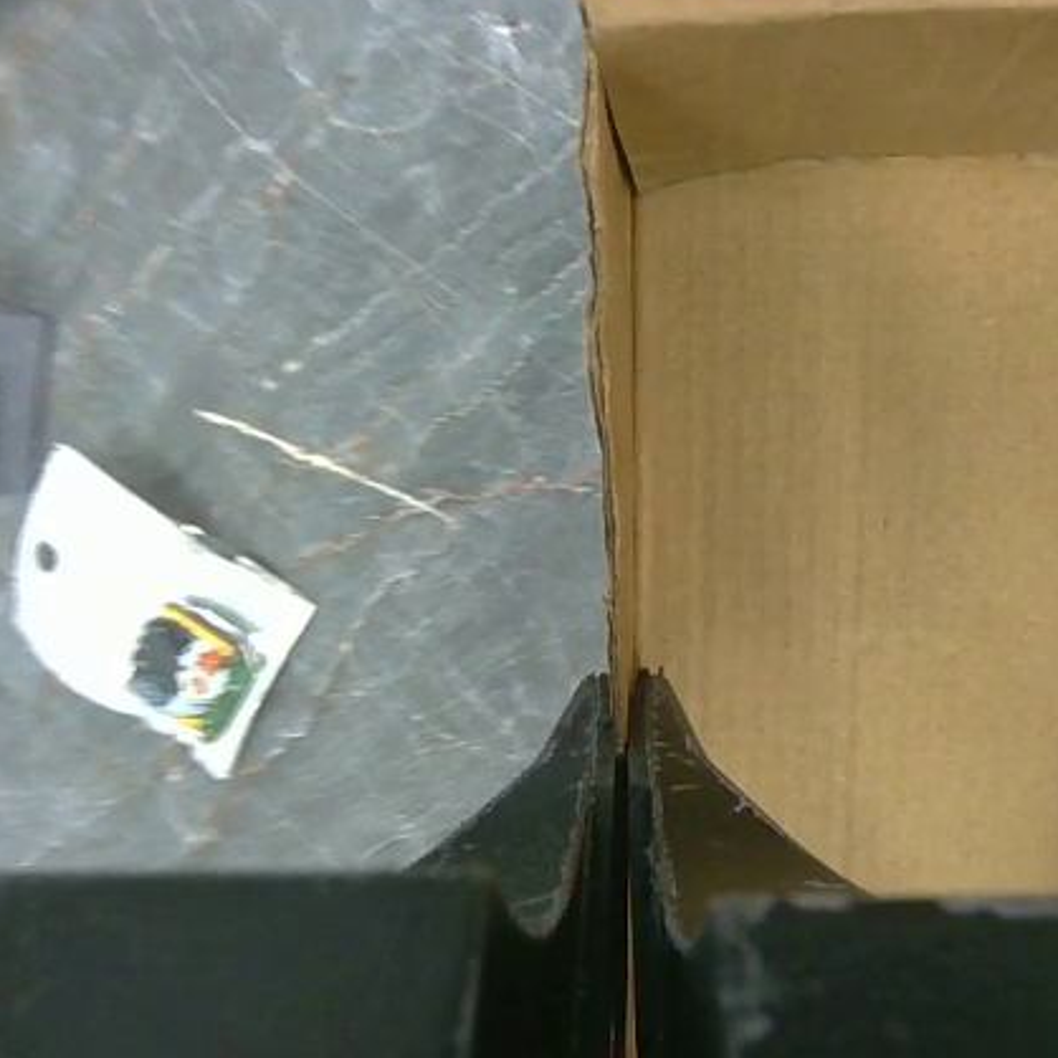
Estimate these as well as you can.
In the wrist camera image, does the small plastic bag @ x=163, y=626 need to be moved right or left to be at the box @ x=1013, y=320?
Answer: right
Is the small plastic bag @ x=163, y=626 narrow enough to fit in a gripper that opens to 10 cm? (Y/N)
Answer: Y
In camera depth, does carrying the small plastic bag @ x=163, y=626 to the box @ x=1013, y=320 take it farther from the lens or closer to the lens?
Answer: closer
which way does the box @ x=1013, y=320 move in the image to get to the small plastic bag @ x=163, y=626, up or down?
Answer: down
